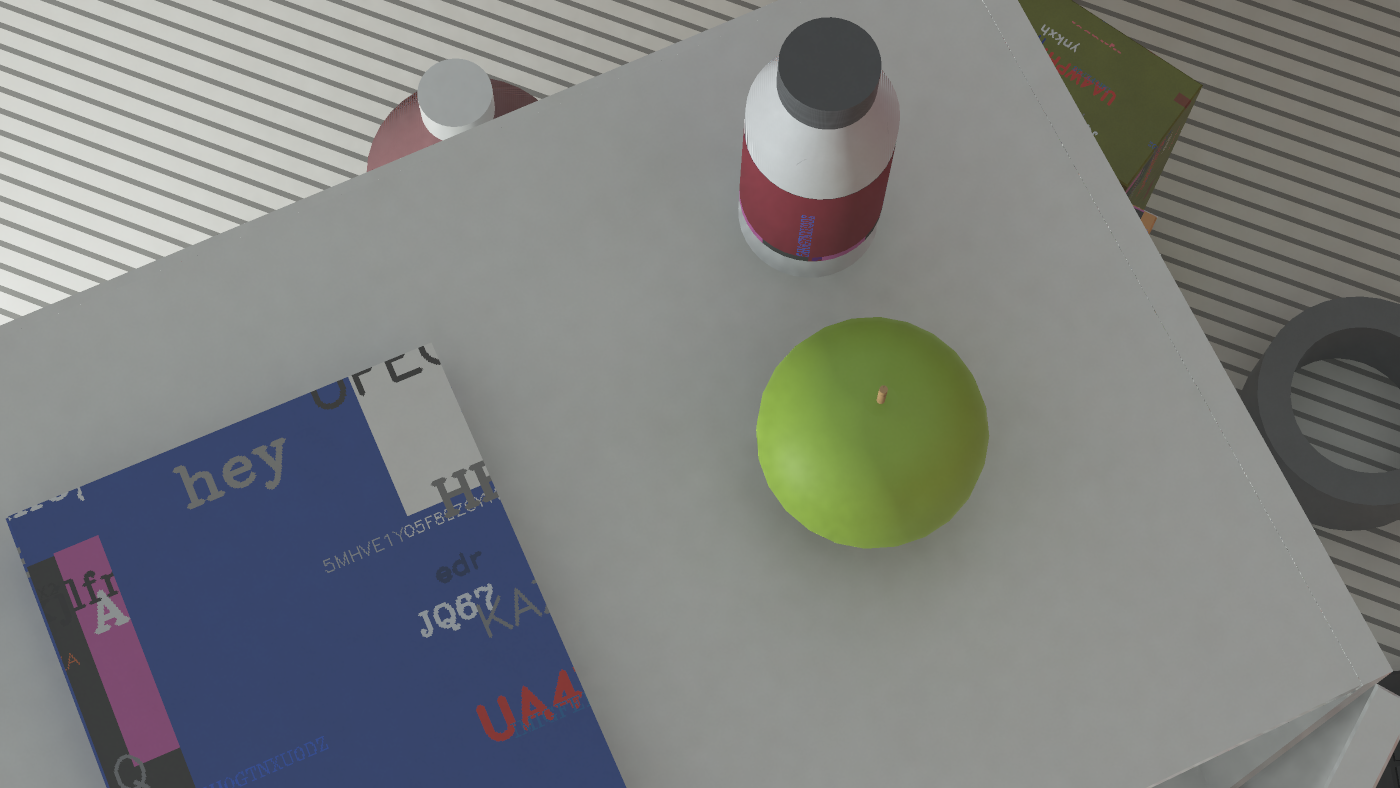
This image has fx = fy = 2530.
Measured from the camera, the bottle @ <817, 150> is 0.75 m away.
As far as I can tell, the spot at <28, 293> is 1.31 m from the camera.
The spot at <1185, 269> lies at roughly 1.33 m from the camera.
Out of the spot at <1132, 194> and the spot at <1169, 361>, the one further from the camera is the spot at <1132, 194>.
The estimated distance from the bottle @ <817, 150> to the spot at <1169, 361> is 0.15 m.
Measured in 3D, the distance from the spot at <1299, 328> to the spot at <1132, 194> is 0.12 m.
